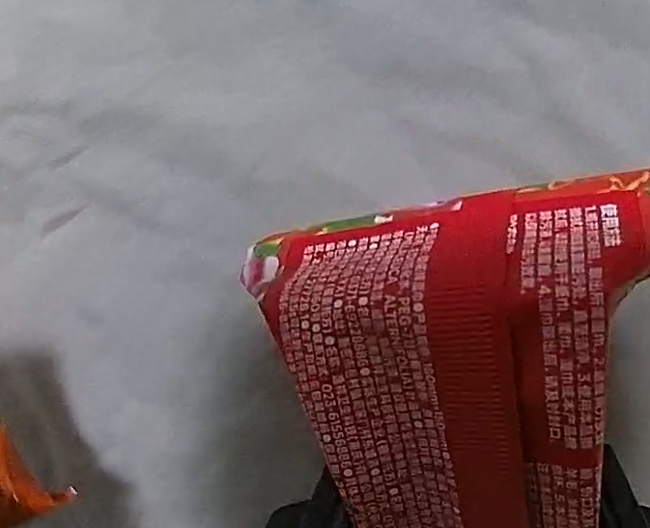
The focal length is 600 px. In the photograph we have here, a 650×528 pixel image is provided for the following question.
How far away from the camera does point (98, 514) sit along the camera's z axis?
0.174 meters

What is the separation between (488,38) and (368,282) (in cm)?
7.5

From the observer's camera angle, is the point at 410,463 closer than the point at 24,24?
Yes

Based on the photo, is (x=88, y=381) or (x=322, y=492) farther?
(x=88, y=381)

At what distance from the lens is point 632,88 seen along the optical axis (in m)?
0.117

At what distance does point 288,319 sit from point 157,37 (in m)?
0.104

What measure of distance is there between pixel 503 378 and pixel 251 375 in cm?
8.8

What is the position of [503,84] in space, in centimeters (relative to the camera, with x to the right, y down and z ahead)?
(3.9, -4.1, 12.7)

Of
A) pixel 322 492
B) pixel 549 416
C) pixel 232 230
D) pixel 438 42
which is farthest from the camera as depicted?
pixel 232 230

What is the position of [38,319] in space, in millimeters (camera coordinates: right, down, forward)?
(-93, 16, 175)

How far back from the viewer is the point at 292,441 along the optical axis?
0.150m

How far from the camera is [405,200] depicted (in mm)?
135

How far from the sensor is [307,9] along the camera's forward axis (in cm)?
14.0

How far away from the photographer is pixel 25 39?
16.7 cm

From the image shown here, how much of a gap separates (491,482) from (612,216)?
4.3 cm

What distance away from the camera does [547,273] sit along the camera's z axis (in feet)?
0.244

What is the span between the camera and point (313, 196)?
143 millimetres

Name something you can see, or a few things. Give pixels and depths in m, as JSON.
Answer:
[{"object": "red bag", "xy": [468, 402], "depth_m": 0.080}]
